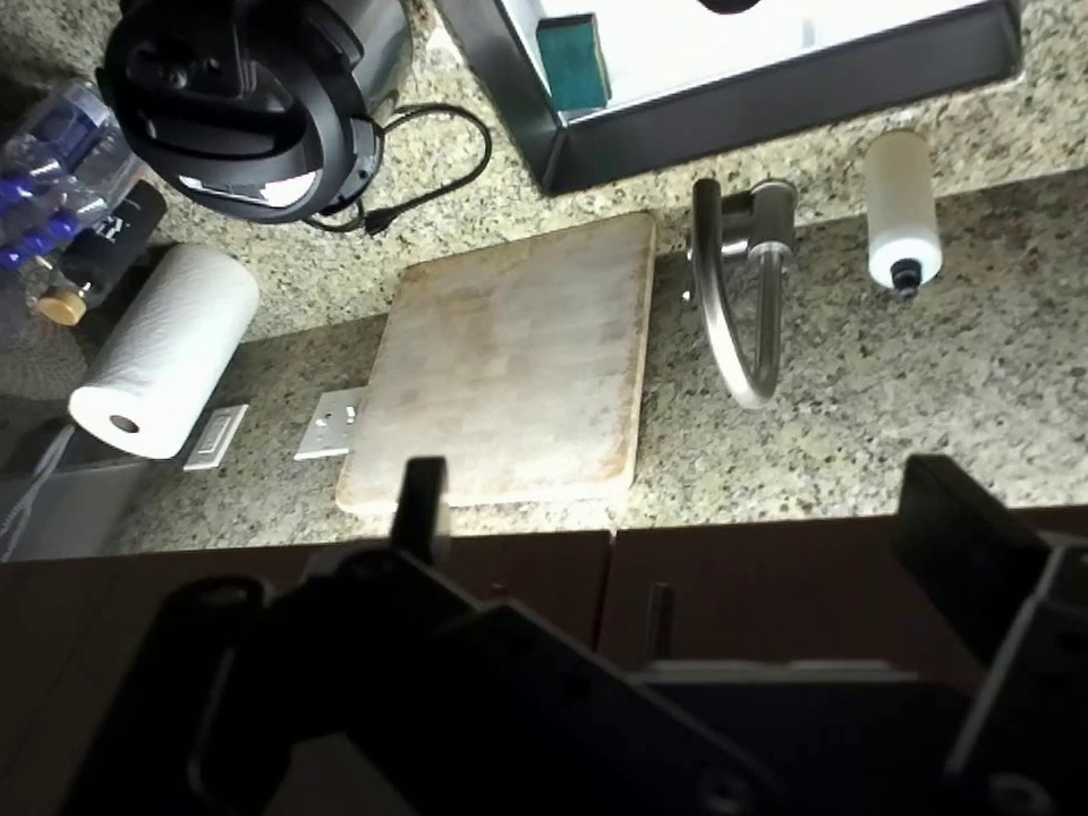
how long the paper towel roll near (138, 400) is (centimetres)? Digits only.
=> 31.9
